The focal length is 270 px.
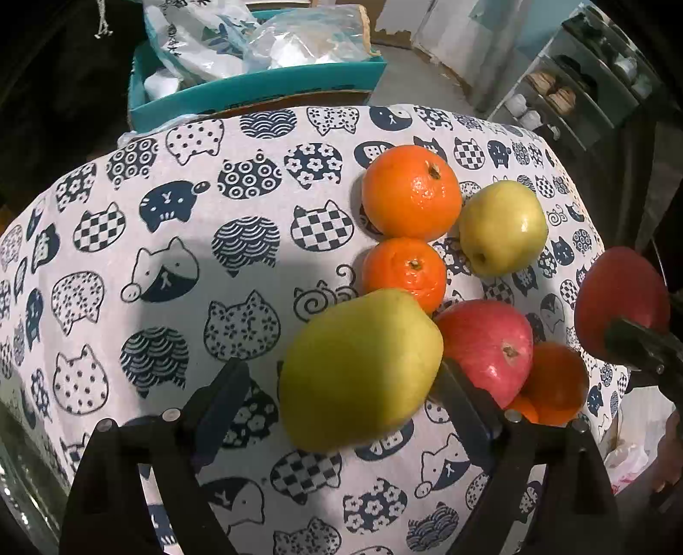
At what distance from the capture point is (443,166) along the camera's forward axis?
0.458ft

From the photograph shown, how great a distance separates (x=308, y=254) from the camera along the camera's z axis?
0.157m

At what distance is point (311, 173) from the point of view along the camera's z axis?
16.8 centimetres

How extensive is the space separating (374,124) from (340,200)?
0.257 feet

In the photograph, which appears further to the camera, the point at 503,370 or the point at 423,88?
the point at 423,88

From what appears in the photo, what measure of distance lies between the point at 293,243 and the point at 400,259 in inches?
2.54

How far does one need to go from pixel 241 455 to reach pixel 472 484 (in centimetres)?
15.4

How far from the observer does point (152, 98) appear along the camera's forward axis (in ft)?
0.758

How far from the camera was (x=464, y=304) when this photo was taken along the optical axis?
0.134 m

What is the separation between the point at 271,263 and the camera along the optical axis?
14.8cm

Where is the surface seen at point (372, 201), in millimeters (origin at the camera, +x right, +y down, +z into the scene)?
(18, -43, 145)

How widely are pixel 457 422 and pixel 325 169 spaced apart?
0.544 ft

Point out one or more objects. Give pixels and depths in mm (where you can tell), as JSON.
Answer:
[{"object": "shelf rack", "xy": [579, 84]}, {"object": "yellow-green pear", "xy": [504, 230], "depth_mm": 150}, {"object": "cat-print cloth", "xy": [170, 256], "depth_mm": 127}, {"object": "teal box", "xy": [256, 88], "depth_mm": 240}, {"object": "red apple", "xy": [484, 347], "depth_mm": 107}, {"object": "yellow-green fruit", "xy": [359, 368], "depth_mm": 87}]

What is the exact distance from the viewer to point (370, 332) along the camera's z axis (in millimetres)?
92

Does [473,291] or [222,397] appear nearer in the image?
[222,397]

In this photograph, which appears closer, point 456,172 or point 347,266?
point 347,266

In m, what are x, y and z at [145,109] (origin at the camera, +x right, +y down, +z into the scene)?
(-0.206, -0.181, 0.179)

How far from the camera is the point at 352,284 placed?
0.159 m
